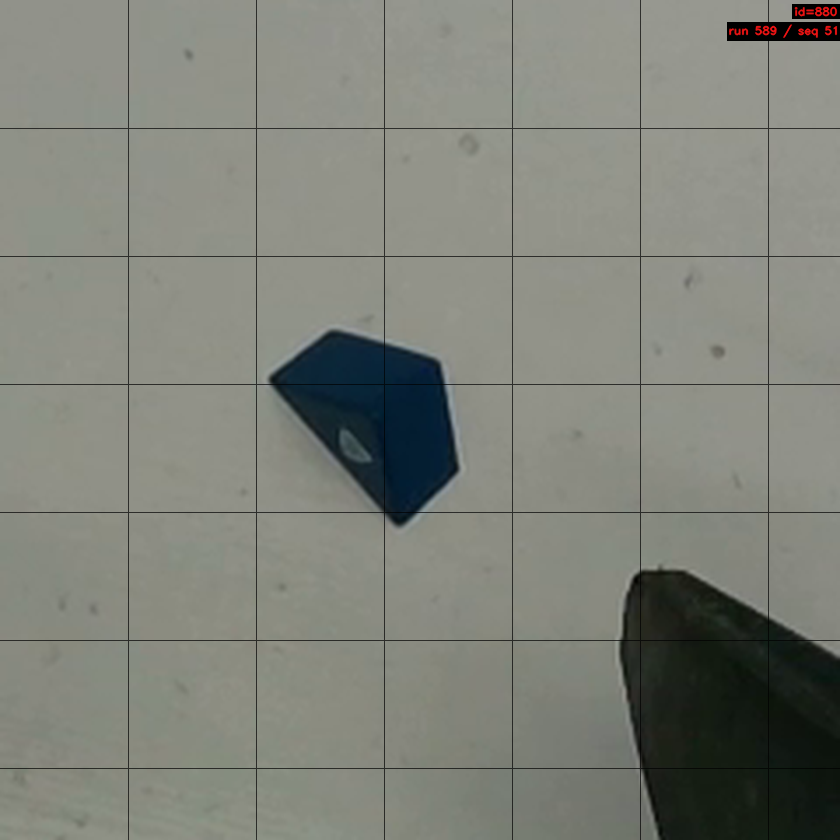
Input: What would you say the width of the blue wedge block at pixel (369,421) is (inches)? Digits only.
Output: 1.5
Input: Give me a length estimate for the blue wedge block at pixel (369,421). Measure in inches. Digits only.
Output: 2.2
